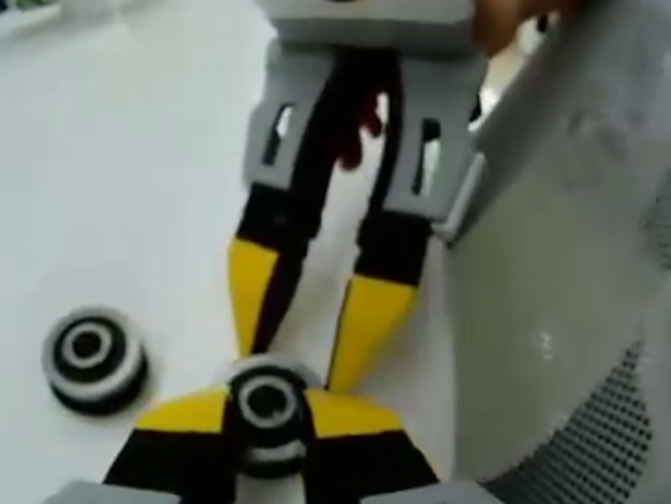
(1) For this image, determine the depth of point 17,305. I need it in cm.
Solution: About 14.9cm
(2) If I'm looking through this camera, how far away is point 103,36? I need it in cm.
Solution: About 46.2cm
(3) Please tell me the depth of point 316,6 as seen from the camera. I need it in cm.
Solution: About 10.2cm
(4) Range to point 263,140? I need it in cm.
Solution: About 14.3cm
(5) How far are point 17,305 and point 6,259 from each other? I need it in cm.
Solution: About 3.8cm
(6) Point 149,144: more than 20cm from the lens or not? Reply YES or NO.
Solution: YES
